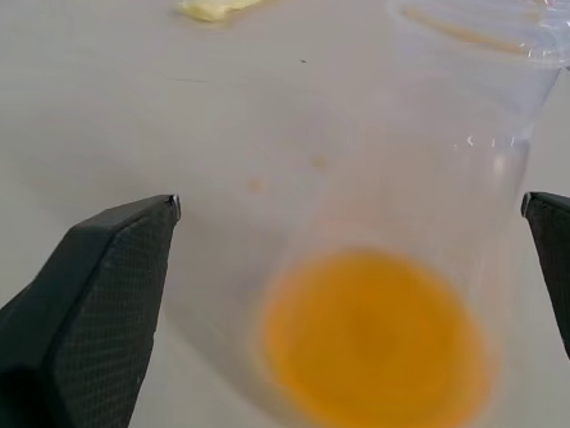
From the viewpoint of this photo, the surface at <55, 279> is 68 mm away.
From the viewpoint of this photo, the surface at <147, 224> is 88 mm away.
From the viewpoint of this photo, the surface at <136, 245> is 82 mm away.
From the viewpoint of this photo, the surface at <308, 387> is 182 mm away.
